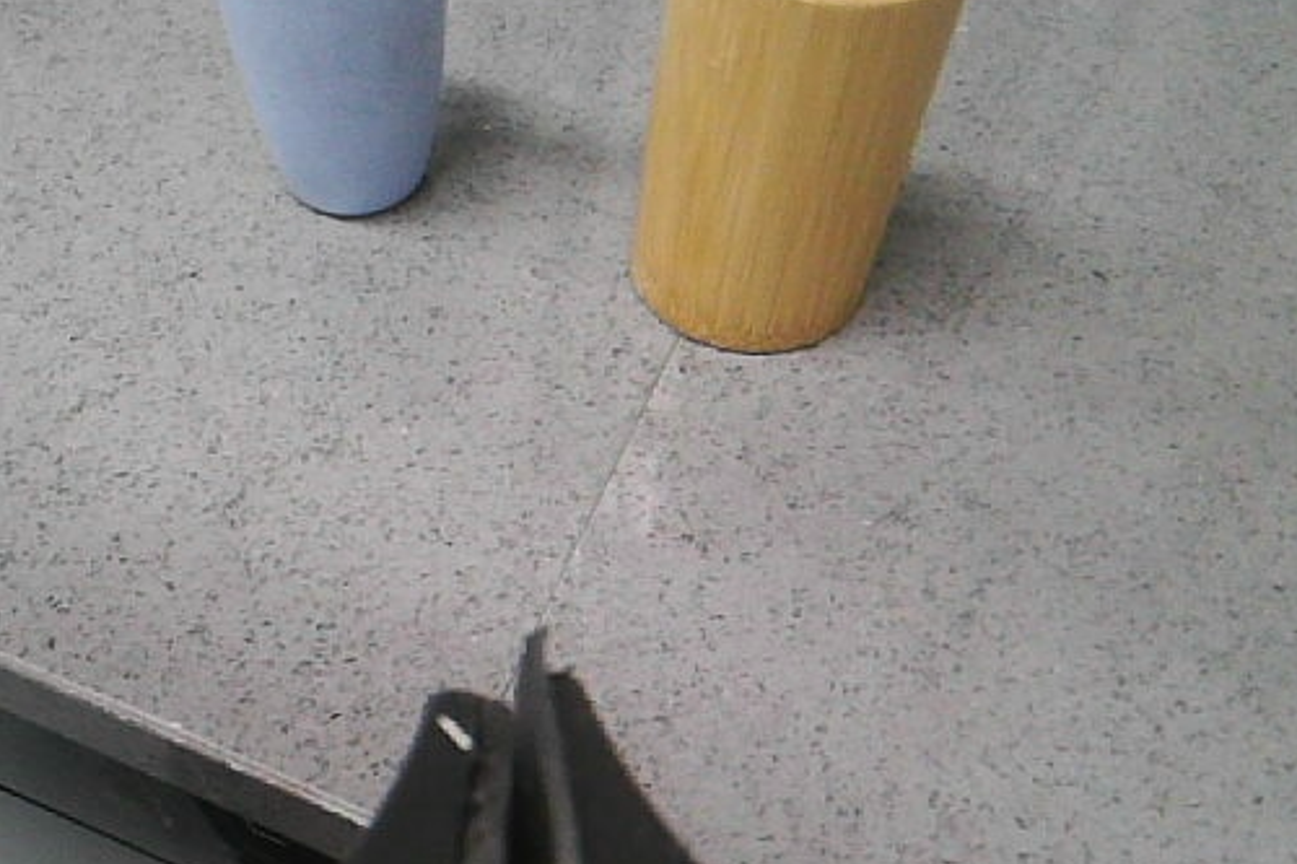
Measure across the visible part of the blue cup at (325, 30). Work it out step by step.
True size ≈ 7.1 cm
Opposite edges: (233, 54), (444, 0)
Apparent size = √((444 - 233)² + (54 - 0)²) = 218 px
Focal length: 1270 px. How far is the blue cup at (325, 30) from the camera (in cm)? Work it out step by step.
Distance = focal length · true size / apparent size = 1270 · 7.1 / 218 = 41.4 cm
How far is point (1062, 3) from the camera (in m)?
0.548
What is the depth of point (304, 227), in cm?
46.3
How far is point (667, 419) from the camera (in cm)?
40.6
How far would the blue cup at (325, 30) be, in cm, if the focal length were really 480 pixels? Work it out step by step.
Distance = focal length · true size / apparent size = 480 · 7.1 / 218 = 15.6 cm
